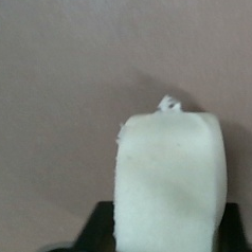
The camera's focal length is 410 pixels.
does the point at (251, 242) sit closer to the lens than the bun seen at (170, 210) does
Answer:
Nope.
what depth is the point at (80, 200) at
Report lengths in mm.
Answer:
Approximately 185 millimeters.
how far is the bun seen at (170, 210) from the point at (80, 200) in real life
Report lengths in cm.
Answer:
Approximately 5.9 centimeters.
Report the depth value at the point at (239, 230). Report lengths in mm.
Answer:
Approximately 138 millimeters.
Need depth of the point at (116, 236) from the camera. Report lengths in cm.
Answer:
Approximately 14.1 centimeters.
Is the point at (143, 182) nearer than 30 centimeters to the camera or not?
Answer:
Yep.
